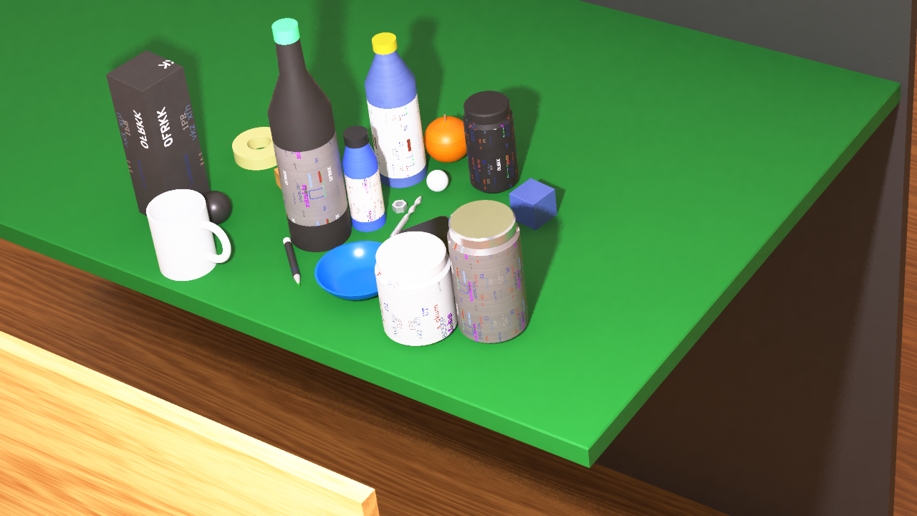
### the camera and the jar located at <415, 289> less than 1 meter apart?
No

### the camera and the pen located at <291, 260> less than 3.6 meters apart?
Yes

### the camera and the box located at <157, 127> less than 1 meter apart?
No

